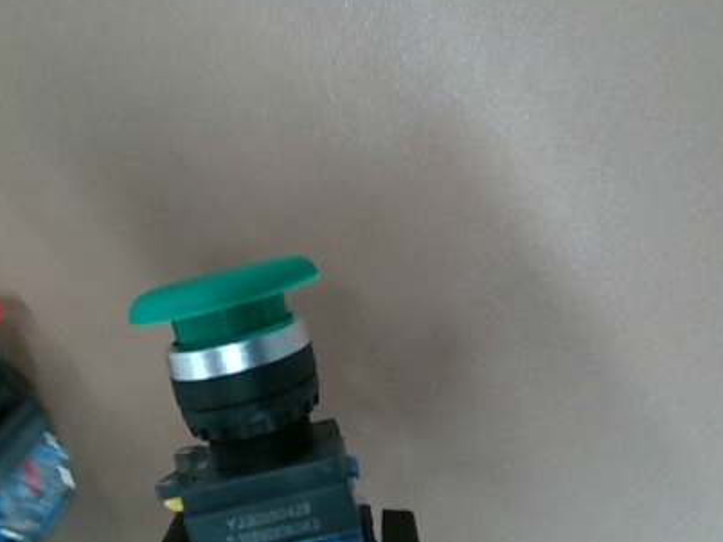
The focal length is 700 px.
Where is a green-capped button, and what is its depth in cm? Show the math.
Pixel: (227, 305)
Edge pixels: (218, 273), (235, 341)
Size in the image = √((235 − 218)² + (341 − 273)²) = 70 px
True size ≈ 1.4 cm
Depth = focal length × true size / size in the image = 700 × 1.4 / 70 = 14.0 cm
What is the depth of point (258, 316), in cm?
14.1
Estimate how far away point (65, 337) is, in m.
0.231
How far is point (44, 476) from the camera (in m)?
0.228
